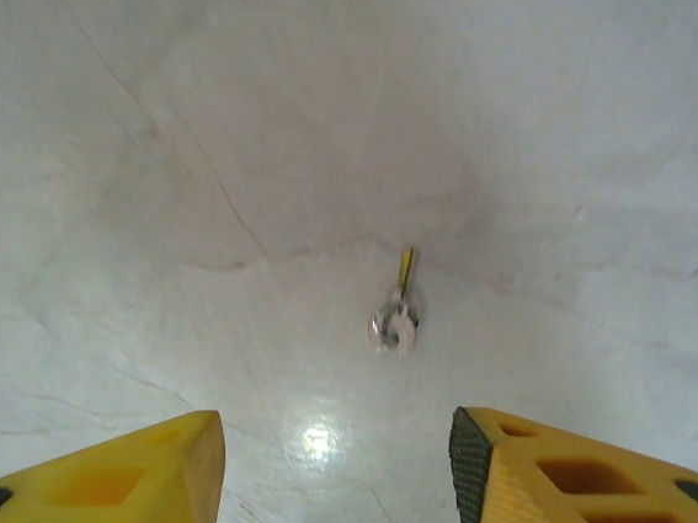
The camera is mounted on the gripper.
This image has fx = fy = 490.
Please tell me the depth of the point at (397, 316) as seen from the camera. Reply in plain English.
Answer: It's about 15.5 cm away.
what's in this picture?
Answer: a small shiny ring-shaped object with a thin yellowish stem lies on a pale marbled surface, with two yellow gripper fingers at the bottom edge.
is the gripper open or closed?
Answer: it's open, with a wide gap between the fingers.
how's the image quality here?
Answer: it's a bit soft and grainy, with a bright glare spot near the bottom.
